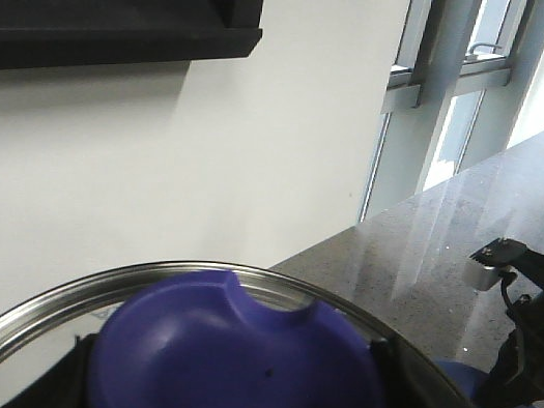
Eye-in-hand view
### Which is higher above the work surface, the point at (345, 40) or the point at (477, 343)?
the point at (345, 40)

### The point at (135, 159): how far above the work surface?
20.6 centimeters

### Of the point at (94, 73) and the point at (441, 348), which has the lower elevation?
the point at (441, 348)

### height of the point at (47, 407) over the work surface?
31.4 centimeters

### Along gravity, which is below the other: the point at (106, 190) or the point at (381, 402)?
the point at (106, 190)

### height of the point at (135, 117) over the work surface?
24.3 centimeters

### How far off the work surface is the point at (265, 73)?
26.6 centimeters

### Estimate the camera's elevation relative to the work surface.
38.0 centimeters

